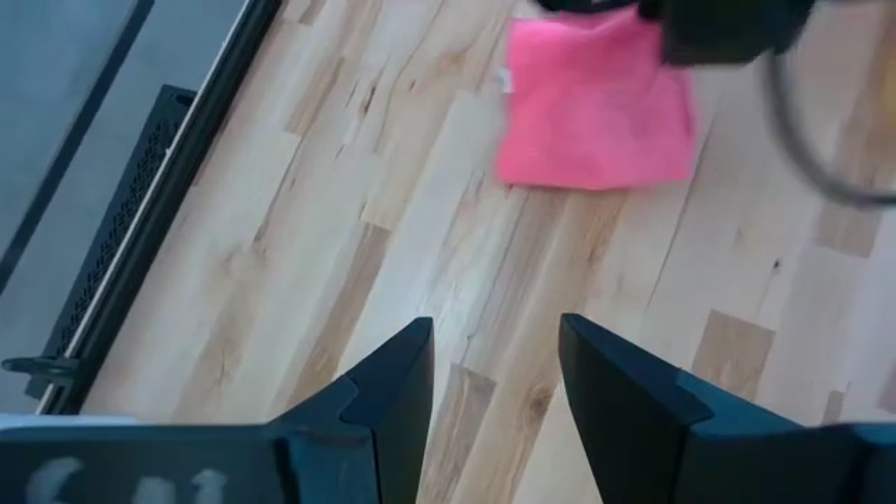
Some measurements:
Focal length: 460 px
range to the towel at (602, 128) from gripper tips: 0.303 m
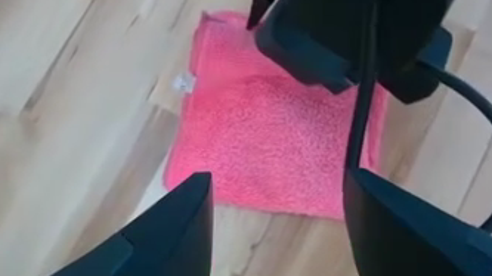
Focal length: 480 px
range to the towel at (262, 135) from gripper tips: 0.260 m
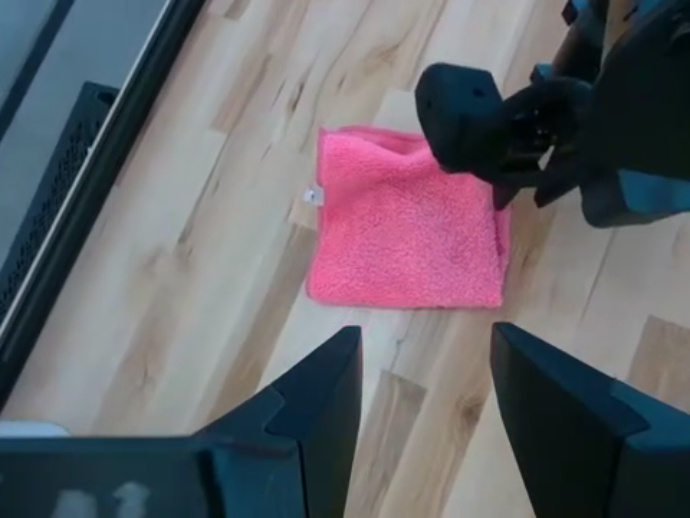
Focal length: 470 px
range to the small white tag at (314, 196) from gripper tips: 0.323 m
